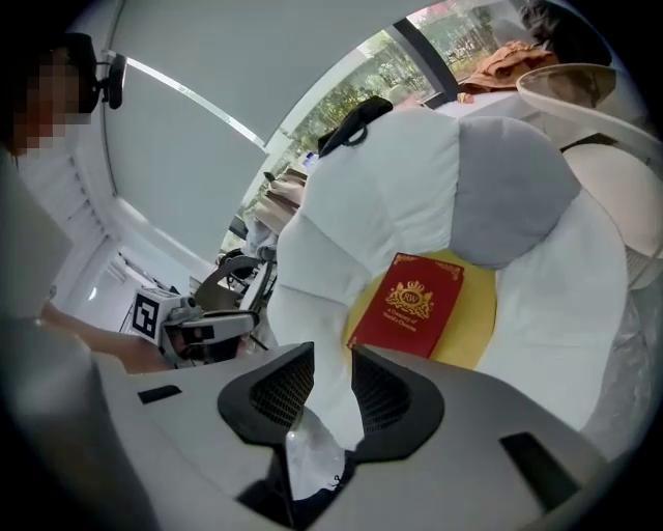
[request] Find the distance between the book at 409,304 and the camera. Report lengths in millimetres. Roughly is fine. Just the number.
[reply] 312
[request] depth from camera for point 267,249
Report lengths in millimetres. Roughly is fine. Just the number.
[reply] 908
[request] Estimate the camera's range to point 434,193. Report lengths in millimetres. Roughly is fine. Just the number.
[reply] 288
